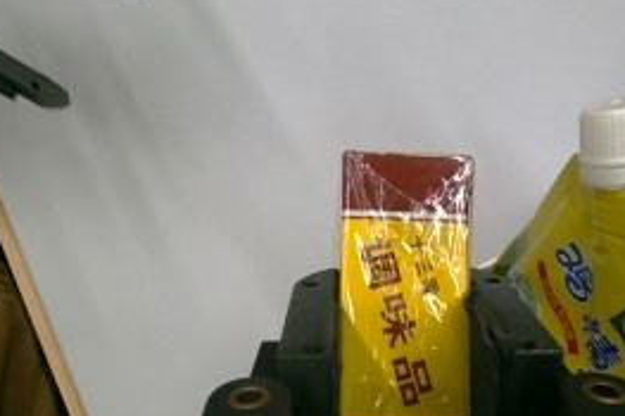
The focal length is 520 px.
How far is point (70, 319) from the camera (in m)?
0.32
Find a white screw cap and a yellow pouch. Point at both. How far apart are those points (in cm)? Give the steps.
White screw cap: pixel (619, 139), depth: about 14.0 cm
Yellow pouch: pixel (623, 298), depth: about 15.8 cm
Offset across the image: about 4.5 cm
Depth offset = 15.8 - 14.0 = 1.8 cm
Total distance = sqrt(offset across the image^2 + depth offset^2) = sqrt(4.5^2 + 1.8^2) = 4.8 cm
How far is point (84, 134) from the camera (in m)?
0.35
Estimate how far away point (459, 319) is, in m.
0.10
